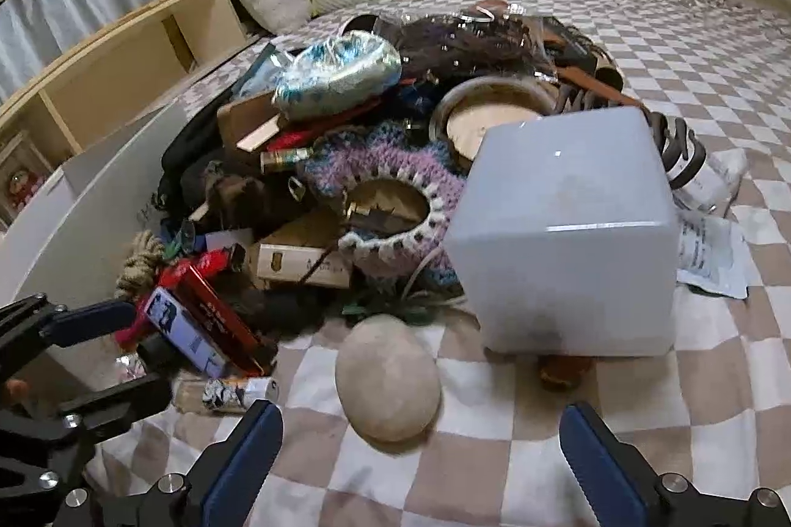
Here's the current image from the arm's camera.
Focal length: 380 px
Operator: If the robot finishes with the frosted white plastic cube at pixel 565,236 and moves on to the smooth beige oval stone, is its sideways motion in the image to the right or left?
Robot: left
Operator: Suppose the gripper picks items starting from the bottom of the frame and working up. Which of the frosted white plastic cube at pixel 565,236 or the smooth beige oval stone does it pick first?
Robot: the smooth beige oval stone
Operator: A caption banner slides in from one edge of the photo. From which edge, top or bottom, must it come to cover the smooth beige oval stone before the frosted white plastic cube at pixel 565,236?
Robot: bottom
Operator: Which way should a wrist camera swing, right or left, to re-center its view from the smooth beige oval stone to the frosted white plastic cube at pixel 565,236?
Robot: right
